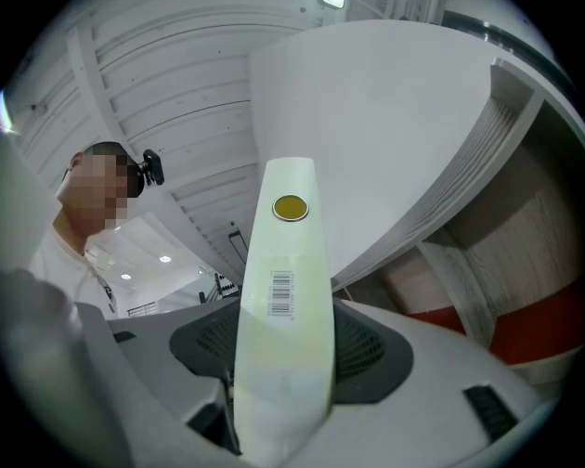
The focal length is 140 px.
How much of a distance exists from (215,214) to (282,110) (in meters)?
1.81

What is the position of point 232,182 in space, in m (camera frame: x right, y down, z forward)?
(-0.801, -0.689, 1.724)

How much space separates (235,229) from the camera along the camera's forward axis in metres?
2.47

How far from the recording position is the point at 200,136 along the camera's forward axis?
1069mm

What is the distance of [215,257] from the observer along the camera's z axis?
2.70 metres

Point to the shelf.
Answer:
(496, 182)

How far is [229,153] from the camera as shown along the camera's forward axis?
1.31 metres

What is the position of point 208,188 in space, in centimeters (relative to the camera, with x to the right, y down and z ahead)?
(-108.6, -59.2, 160.2)

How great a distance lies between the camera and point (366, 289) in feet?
1.42

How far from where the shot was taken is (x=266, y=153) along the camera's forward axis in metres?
1.11

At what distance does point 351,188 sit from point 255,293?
454 mm

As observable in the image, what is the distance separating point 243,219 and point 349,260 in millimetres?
2126

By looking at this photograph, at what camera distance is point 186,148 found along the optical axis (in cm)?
107.6

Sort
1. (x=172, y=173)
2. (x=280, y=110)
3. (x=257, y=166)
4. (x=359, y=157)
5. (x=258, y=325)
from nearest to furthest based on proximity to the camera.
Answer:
(x=258, y=325)
(x=359, y=157)
(x=280, y=110)
(x=172, y=173)
(x=257, y=166)

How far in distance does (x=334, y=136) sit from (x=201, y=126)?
1.37 m

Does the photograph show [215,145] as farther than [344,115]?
Yes

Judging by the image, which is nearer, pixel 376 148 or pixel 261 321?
pixel 261 321

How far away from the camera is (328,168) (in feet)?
1.65
